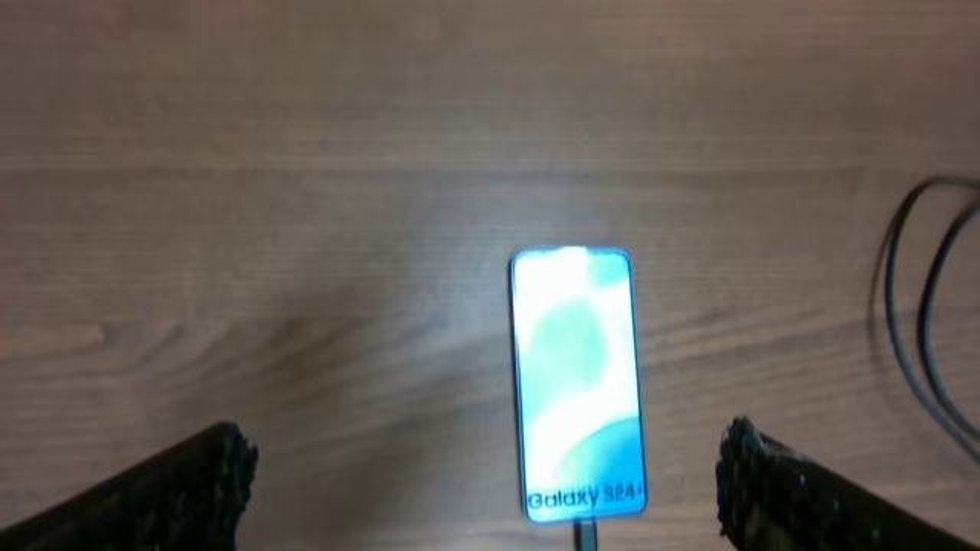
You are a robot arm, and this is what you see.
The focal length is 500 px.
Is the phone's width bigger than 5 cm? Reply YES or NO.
YES
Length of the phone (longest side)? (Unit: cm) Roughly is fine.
Somewhere around 16 cm.
